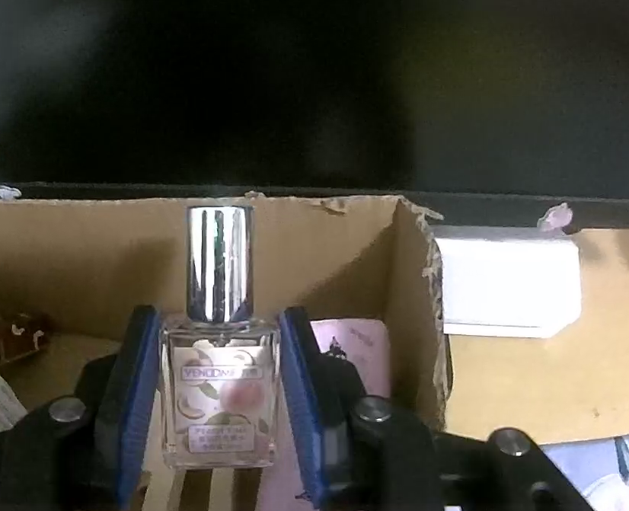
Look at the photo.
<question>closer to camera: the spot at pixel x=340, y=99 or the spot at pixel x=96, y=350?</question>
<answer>spot at pixel x=340, y=99</answer>
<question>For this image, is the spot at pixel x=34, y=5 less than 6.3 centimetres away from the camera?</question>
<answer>no</answer>
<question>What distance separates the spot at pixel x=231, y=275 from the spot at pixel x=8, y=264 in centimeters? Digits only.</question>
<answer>16.7</answer>
